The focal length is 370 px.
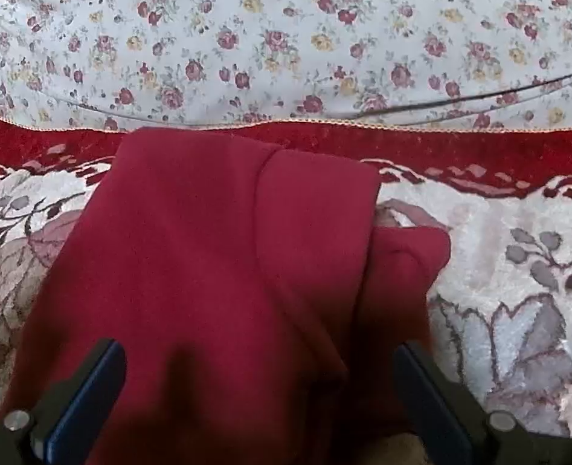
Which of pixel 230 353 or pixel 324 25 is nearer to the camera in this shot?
pixel 230 353

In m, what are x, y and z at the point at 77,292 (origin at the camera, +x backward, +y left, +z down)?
(-0.174, 0.112, 0.032)

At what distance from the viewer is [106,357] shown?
3.65 inches

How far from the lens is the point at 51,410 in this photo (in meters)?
0.067

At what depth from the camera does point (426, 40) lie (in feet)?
1.285

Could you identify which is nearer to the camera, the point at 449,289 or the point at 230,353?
the point at 230,353

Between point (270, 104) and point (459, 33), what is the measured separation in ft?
0.876

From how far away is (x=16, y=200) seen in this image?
1.122 feet

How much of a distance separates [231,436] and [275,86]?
40.6 centimetres

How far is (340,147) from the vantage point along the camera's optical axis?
0.412 metres

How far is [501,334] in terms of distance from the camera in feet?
0.666

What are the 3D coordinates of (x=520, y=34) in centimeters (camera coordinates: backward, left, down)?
(-36.9, -32.0, -26.4)

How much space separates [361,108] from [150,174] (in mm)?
299

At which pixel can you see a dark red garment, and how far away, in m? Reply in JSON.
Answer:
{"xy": [212, 288], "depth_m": 0.170}

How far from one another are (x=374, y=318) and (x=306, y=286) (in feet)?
0.113

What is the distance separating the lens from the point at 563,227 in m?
0.272

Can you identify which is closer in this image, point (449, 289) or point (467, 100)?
point (449, 289)

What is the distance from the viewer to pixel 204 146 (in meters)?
0.237
